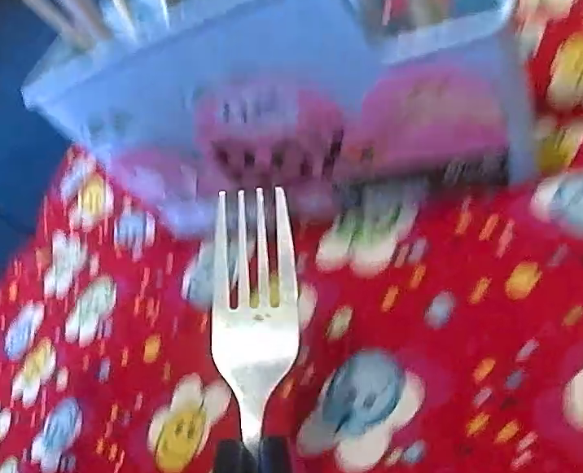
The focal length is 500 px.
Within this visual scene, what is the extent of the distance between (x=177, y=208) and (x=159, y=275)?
3.8cm

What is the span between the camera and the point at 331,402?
0.521 ft

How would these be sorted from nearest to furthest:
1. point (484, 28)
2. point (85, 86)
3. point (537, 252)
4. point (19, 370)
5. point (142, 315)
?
point (484, 28) < point (537, 252) < point (85, 86) < point (142, 315) < point (19, 370)

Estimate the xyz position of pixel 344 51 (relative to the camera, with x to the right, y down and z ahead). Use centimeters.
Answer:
(1.7, -5.7, 14.7)

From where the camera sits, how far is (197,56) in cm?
15.6

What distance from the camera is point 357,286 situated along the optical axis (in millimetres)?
183

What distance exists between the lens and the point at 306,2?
0.438 ft

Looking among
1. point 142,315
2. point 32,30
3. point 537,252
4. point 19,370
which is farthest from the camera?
point 32,30

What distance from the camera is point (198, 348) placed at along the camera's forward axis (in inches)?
8.01

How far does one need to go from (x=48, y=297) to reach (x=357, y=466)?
0.783 feet

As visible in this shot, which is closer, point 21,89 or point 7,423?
point 7,423

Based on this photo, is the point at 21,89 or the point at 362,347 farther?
the point at 21,89

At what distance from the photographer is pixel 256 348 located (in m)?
0.134

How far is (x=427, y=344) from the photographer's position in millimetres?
155

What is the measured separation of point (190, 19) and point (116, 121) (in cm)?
6.5

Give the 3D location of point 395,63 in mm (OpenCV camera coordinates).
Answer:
(33, -55, 148)

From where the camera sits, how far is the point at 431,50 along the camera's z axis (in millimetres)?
142

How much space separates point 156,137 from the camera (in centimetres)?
19.3

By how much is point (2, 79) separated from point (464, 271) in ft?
2.304

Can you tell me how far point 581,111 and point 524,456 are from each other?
0.158m

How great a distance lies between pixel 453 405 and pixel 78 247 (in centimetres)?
25.9

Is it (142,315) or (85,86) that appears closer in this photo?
(85,86)

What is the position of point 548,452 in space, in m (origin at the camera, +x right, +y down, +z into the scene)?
(0.072, 0.055, 0.114)
